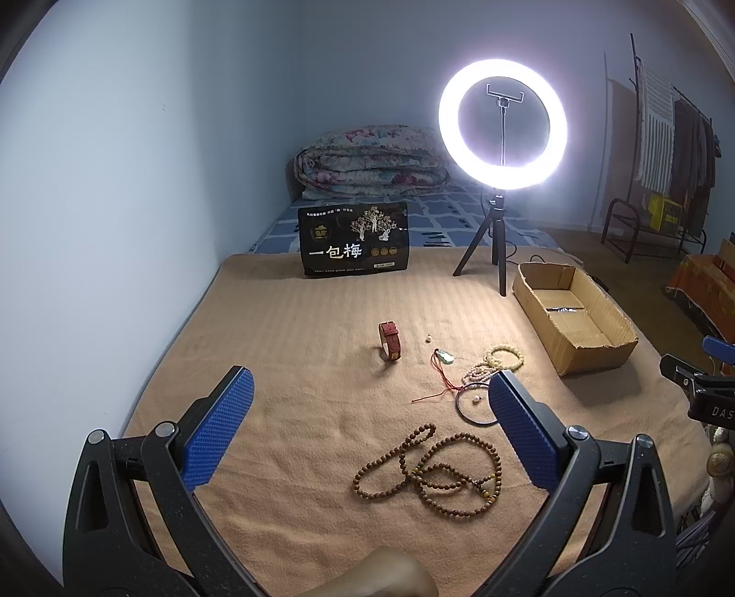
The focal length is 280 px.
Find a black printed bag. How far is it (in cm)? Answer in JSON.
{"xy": [354, 240], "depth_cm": 60.0}
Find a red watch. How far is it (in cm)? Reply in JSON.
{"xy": [389, 341], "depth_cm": 38.8}
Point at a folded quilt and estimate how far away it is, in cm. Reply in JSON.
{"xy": [372, 161], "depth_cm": 116.7}
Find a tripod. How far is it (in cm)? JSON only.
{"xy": [502, 124], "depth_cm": 42.0}
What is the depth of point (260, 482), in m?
0.250
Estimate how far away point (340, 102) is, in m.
1.338
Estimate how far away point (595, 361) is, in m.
0.318
